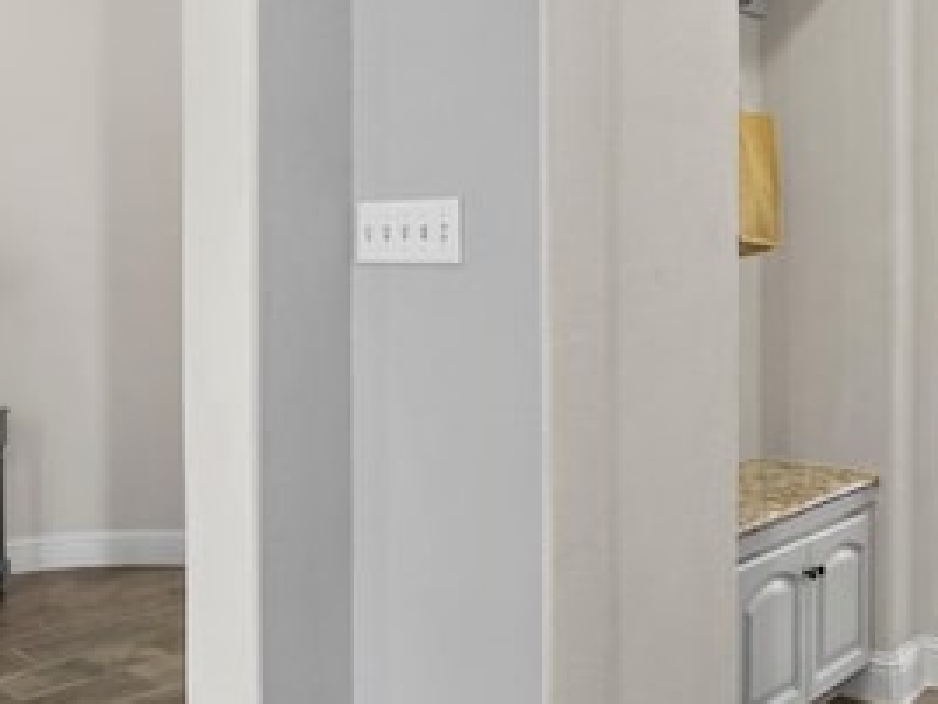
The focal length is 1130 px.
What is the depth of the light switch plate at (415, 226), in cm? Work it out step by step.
Edge pixels: (354, 231), (463, 231)
True size ≈ 19.2 cm
Apparent size = 463 - 354 = 109 px
Depth = focal length * true size / apparent size = 1130 * 19.2 / 109 = 199.0 cm
